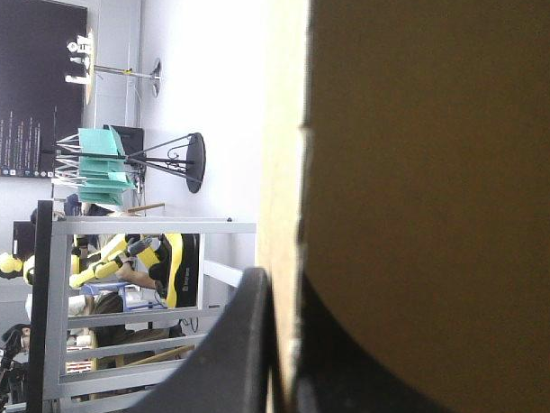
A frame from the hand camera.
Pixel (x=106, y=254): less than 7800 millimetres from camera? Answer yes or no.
yes
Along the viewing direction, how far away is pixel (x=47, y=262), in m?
approx. 1.483 metres
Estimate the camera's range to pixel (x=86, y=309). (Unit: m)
approx. 3.506 metres
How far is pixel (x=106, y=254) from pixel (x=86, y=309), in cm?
approx. 46.6 centimetres
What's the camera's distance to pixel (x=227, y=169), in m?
approx. 3.283 metres
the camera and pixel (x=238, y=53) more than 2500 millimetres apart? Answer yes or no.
yes
